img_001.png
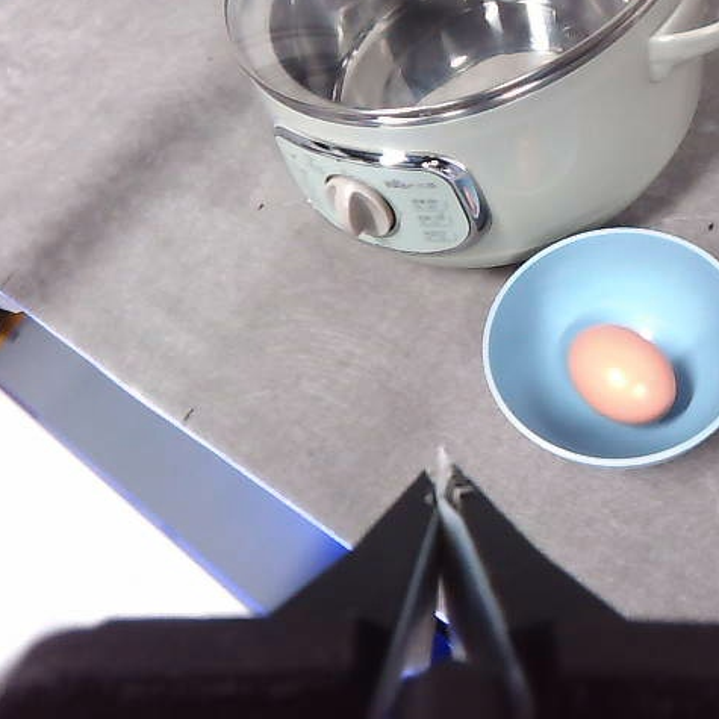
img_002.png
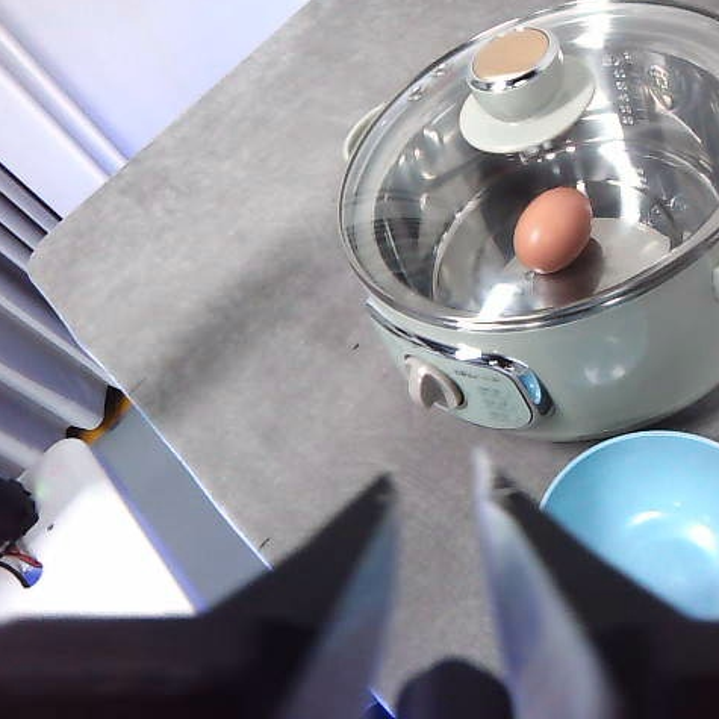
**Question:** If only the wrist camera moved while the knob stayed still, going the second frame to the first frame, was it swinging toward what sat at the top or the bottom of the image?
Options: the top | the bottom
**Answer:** the bottom

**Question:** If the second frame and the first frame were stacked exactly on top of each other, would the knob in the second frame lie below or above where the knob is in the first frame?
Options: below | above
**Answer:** below

